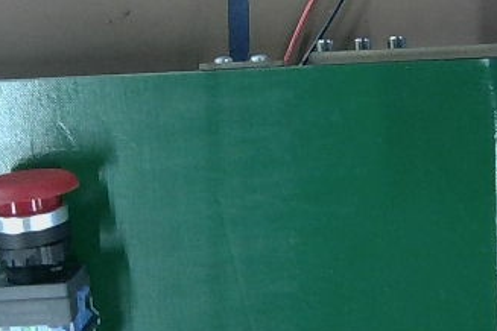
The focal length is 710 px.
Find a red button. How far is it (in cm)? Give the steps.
Pixel: (22, 193)
Opposite edges: (20, 170), (29, 215)
Size in the image = √((29 - 20)² + (215 - 170)²) = 46 px
Actual size ≈ 1.9 cm
Depth = focal length × actual size / size in the image = 710 × 1.9 / 46 = 29.3 cm
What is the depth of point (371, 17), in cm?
34.6
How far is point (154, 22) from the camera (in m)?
0.348
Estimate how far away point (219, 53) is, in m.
0.348
